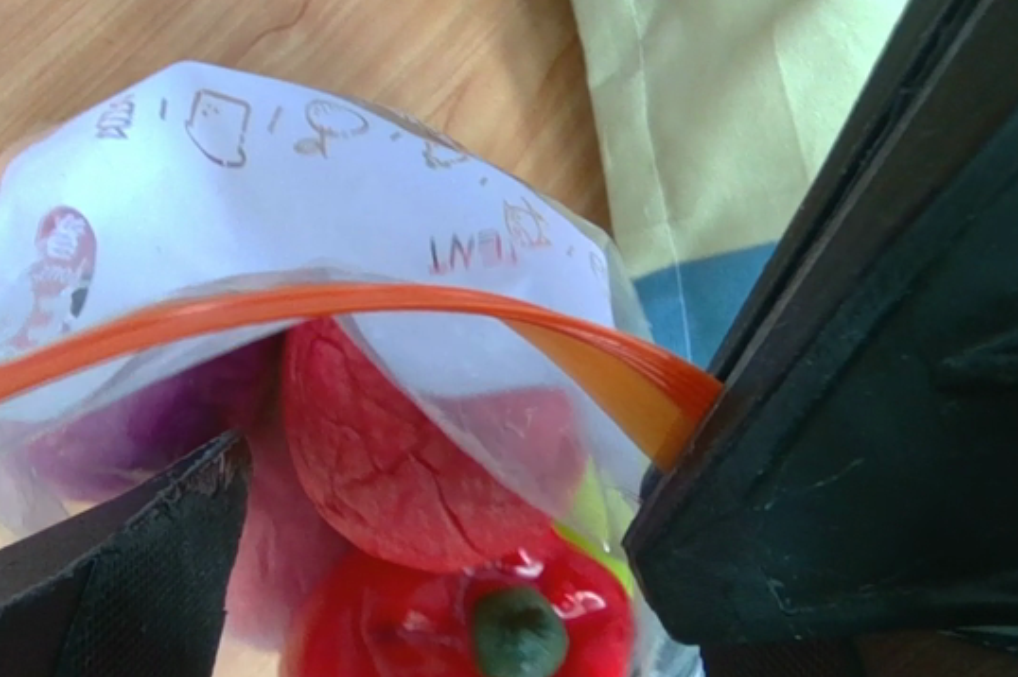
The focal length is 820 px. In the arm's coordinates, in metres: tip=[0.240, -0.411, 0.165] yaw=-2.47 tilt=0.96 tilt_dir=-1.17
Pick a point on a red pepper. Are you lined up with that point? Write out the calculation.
Red pepper: at (455, 668)
Where the gripper would land if it went straight down: (459, 454)
Error right in the image ≈ -0.001 m
Error up in the image ≈ -0.037 m
Image right, in the arm's axes = (cos(yaw), sin(yaw)) = (cos(-2.47), sin(-2.47)) = (-0.783, -0.622)
Image up, in the arm's axes = (-sin(yaw), cos(yaw)) = (0.622, -0.783)
Move = error right · image right + error up · image up = -0.001 · (-0.783, -0.622) + (-0.037) · (0.622, -0.783) = (-0.022, 0.030) m
Goal = tip + move = (0.240, -0.411) + (-0.022, 0.030) = (0.218, -0.381) m
Distance to move = √((-0.022)² + 0.030²) = 0.037 m
Lined up (within 0.02 m)? 0.037 ≥ 0.02, so no
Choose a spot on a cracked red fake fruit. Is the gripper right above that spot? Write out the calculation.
Cracked red fake fruit: at (403, 492)
Where the gripper would land if it went straight down: (459, 454)
Error right in the image ≈ -0.014 m
Error up in the image ≈ -0.005 m
Image right, in the arm's axes = (cos(yaw), sin(yaw)) = (cos(-2.47), sin(-2.47)) = (-0.783, -0.622)
Image up, in the arm's axes = (-sin(yaw), cos(yaw)) = (0.622, -0.783)
Move = error right · image right + error up · image up = -0.014 · (-0.783, -0.622) + (-0.005) · (0.622, -0.783) = (0.008, 0.013) m
Goal = tip + move = (0.240, -0.411) + (0.008, 0.013) = (0.248, -0.398) m
Distance to move = √(0.008² + 0.013²) = 0.015 m
Lined up (within 0.02 m)? 0.015 < 0.02, so yes
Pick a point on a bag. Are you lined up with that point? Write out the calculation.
Bag: at (248, 261)
Where the gripper would land if it went straight down: (459, 454)
Error right in the image ≈ -0.042 m
Error up in the image ≈ 0.028 m
Image right, in the arm's axes = (cos(yaw), sin(yaw)) = (cos(-2.47), sin(-2.47)) = (-0.783, -0.622)
Image up, in the arm's axes = (-sin(yaw), cos(yaw)) = (0.622, -0.783)
Move = error right · image right + error up · image up = -0.042 · (-0.783, -0.622) + 0.028 · (0.622, -0.783) = (0.050, 0.004) m
Goal = tip + move = (0.240, -0.411) + (0.050, 0.004) = (0.290, -0.407) m
Distance to move = √(0.050² + 0.004²) = 0.050 m
Lined up (within 0.02 m)? 0.050 ≥ 0.02, so no
